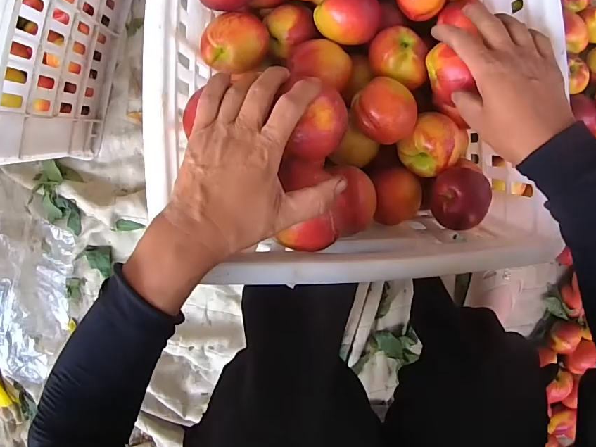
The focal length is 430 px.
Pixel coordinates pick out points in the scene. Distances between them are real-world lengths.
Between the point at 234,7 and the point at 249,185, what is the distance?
0.198 metres

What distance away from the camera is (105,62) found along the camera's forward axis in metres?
0.573

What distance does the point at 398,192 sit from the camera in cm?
42.7

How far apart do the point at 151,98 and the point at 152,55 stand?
34mm

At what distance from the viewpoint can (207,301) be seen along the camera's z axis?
25.53 inches

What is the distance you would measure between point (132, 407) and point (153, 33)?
0.954 feet

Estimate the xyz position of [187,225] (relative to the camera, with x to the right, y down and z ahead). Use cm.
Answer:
(-7.6, 0.3, 29.1)

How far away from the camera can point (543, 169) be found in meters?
0.256

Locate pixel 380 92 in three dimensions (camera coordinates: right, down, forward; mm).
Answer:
(74, -118, 373)

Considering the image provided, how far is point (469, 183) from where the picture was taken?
39.1cm

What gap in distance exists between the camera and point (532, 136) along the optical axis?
25.4 centimetres

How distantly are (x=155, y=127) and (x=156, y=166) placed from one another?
30 millimetres

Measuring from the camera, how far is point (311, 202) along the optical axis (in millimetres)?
312

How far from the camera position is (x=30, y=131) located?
1.367 feet

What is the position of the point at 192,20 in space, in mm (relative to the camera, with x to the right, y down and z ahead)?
(-105, -189, 370)

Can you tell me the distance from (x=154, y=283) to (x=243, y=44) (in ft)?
0.800

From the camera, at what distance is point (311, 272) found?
330 millimetres

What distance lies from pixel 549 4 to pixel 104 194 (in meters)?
0.619
